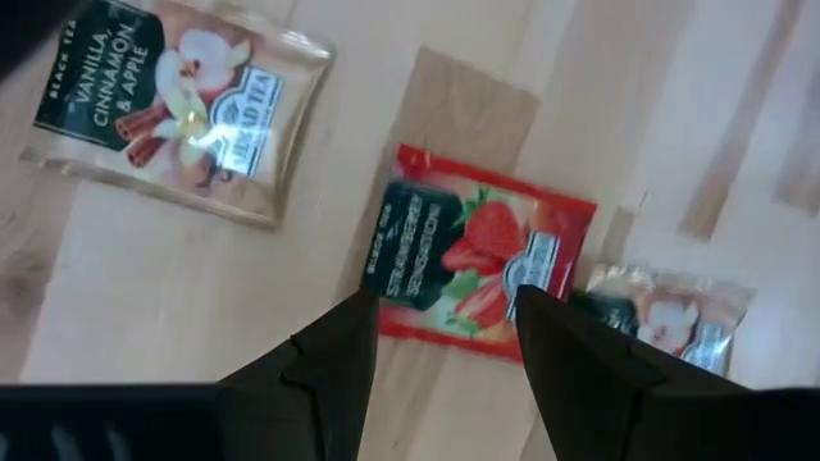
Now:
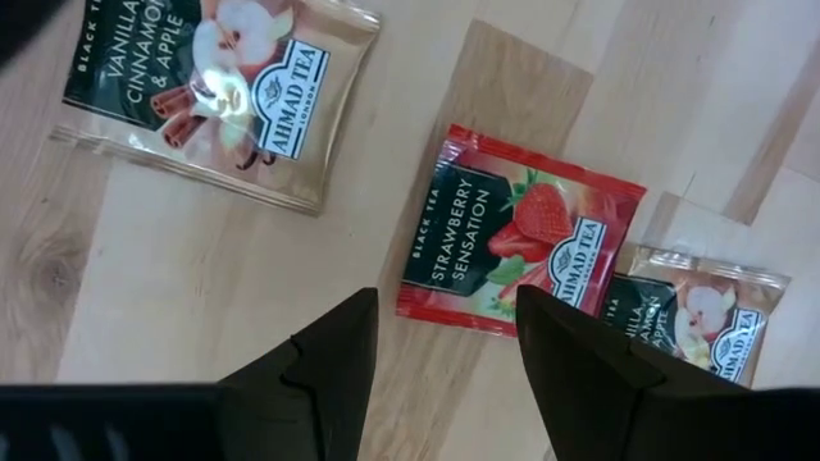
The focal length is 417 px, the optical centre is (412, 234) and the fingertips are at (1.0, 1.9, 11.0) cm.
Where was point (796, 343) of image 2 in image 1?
[766, 359]
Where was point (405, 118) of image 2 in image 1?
[358, 138]
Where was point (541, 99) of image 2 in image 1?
[490, 119]
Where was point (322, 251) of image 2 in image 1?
[279, 265]
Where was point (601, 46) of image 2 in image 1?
[546, 72]
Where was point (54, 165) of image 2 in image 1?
[22, 185]
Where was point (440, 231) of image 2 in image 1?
[394, 245]
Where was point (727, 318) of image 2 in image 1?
[691, 333]
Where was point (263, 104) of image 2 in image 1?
[221, 126]
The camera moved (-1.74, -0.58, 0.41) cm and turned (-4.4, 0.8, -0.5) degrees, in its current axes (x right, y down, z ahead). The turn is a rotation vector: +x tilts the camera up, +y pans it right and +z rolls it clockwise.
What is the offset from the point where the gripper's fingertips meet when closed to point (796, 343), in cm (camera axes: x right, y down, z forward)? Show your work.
In image 1: (766, 359)
Lens distortion: small
Corrected for the turn = (766, 359) rotated by (4.4, -0.8, 0.5) degrees = (748, 327)
Parallax in x = 748 - 796 = -48 px
Pixels from centre = 748 - 412 = 336 px
Depth = (focal length * move right - pixels from centre * move ahead) / parallax = (417 * (-1.74) - 336 * 0.41) / (-48) = (-725.58 - 137.76) / (-48) = -863.34 / (-48) = 18.0 cm
Right of the camera ~ 16.8 cm
Down from the camera ~ 4.8 cm
From the fingertips = (right, down, depth) - fingertips = (16.8, 4.8, 18.0) - (1.0, 1.9, 11.0) = (15.8, 2.9, 7.0) cm
Between the fingers? no
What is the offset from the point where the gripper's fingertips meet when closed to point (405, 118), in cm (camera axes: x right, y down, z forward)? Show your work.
In image 1: (358, 138)
Lens distortion: small
Corrected for the turn = (358, 138) rotated by (4.4, -0.8, 0.5) degrees = (352, 103)
Parallax in x = 352 - 405 = -53 px
Pixels from centre = 352 - 412 = -60 px
Depth = (focal length * move right - pixels from centre * move ahead) / parallax = (417 * (-1.74) - (-60) * 0.41) / (-53) = (-725.58 - (-24.6)) / (-53) = -700.98 / (-53) = 13.2 cm
Right of the camera = (x - centre x) * depth / focal length = (405 - 412) * 13.2 / 417 = -0.2 cm
Down from the camera = (y - centre y) * depth / focal length = (118 - 234) * 13.2 / 417 = -3.7 cm
From the fingertips = (right, down, depth) - fingertips = (-0.2, -3.7, 13.2) - (1.0, 1.9, 11.0) = (-1.2, -5.6, 2.2) cm
Between the fingers? no
